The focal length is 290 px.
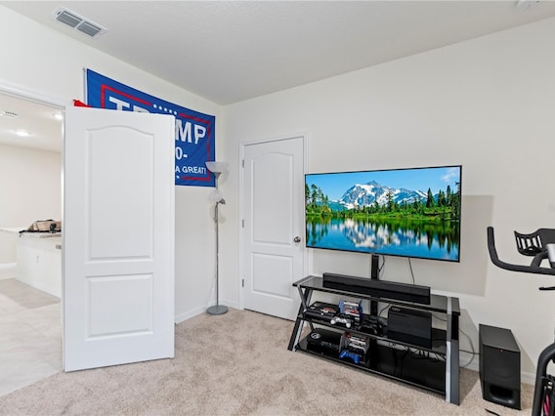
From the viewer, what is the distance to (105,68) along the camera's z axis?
248 cm

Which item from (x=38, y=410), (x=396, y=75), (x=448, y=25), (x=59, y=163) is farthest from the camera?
(x=59, y=163)

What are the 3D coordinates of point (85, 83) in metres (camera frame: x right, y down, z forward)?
(-1.60, -1.04, 2.35)

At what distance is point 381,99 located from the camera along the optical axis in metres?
2.70

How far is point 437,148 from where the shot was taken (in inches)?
97.2

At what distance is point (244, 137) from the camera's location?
3.55 meters

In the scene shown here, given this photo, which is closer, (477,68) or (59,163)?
(477,68)

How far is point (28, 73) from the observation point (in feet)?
6.70

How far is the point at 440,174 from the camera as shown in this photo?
2171 millimetres

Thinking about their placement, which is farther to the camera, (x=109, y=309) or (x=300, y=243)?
(x=300, y=243)

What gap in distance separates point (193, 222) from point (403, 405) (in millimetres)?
2607

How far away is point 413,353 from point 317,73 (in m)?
2.73

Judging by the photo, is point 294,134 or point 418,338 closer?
point 418,338

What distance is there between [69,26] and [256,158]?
2.03m

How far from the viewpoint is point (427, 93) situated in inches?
98.4

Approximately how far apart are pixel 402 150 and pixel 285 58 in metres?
1.34

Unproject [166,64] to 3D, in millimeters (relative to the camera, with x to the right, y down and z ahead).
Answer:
(-1052, -1356, 2686)

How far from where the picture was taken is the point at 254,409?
181 cm

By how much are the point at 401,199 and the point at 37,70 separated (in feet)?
9.67

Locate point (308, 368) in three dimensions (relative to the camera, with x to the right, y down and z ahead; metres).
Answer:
(0.24, 1.28, 2.29)

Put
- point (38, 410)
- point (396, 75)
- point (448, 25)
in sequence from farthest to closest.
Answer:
point (396, 75) → point (448, 25) → point (38, 410)

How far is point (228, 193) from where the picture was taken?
12.1 ft

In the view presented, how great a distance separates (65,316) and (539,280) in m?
3.55
